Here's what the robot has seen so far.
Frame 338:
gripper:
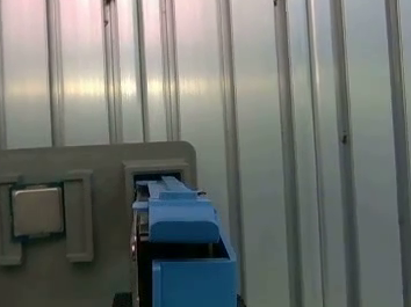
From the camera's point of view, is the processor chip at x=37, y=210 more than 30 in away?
no
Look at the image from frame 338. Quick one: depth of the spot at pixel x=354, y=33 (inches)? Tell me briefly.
Somewhere near 13.4 in.
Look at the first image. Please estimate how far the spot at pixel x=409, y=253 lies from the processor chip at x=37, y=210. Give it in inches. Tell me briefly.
approx 10.3 in
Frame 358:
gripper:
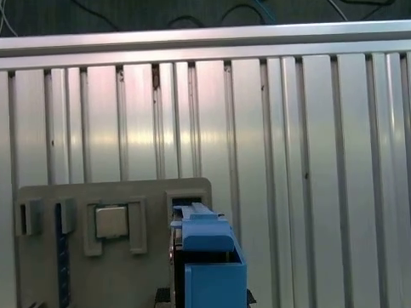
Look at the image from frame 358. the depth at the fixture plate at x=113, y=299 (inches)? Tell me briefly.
The fixture plate at x=113, y=299 sits about 13.5 in away.
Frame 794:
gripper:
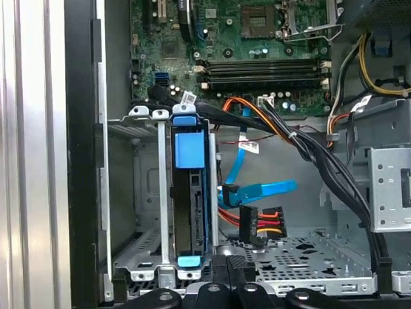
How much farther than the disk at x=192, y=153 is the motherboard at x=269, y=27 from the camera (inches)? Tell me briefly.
About 5.5 in.
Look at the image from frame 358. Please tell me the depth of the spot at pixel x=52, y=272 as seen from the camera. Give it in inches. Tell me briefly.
Close to 13.4 in.
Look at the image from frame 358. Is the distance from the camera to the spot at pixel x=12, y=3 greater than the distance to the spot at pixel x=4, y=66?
yes
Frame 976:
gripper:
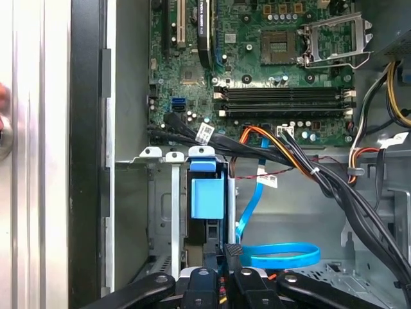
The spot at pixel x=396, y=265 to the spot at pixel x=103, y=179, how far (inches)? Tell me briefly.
Around 8.6 in.
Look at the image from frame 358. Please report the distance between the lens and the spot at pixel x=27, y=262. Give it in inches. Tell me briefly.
The camera is 13.3 in from the spot at pixel x=27, y=262.
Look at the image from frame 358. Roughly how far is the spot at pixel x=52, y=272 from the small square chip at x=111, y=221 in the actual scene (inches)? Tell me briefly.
Roughly 3.4 in in a straight line.
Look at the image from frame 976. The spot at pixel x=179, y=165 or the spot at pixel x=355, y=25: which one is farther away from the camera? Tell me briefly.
It would be the spot at pixel x=355, y=25.
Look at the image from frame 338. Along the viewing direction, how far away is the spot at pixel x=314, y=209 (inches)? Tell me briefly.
I'd say 13.3 in.
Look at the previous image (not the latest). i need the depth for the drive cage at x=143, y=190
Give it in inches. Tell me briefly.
14.7 in or so.
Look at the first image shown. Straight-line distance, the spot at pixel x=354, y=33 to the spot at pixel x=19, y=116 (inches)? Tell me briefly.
Around 9.6 in, point to point.
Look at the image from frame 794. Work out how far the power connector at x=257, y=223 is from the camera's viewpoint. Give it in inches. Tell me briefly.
It's roughly 8.1 in from the lens.
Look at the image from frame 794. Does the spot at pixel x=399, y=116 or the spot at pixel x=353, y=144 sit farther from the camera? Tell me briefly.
The spot at pixel x=353, y=144 is the farther one.
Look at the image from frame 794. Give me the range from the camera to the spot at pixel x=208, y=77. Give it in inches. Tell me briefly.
Looks like 13.9 in.
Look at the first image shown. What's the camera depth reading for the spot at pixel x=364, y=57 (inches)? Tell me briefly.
Maybe 13.4 in.
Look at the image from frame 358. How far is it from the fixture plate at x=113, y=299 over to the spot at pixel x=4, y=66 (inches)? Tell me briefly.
The distance is about 11.1 in.
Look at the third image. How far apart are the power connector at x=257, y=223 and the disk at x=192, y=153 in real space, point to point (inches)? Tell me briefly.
I get 2.7 in.
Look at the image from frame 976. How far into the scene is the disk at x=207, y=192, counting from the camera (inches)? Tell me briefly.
Somewhere near 6.5 in.
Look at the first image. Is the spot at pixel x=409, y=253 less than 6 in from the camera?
no
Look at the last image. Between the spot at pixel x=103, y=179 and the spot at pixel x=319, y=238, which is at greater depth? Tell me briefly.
The spot at pixel x=319, y=238 is more distant.
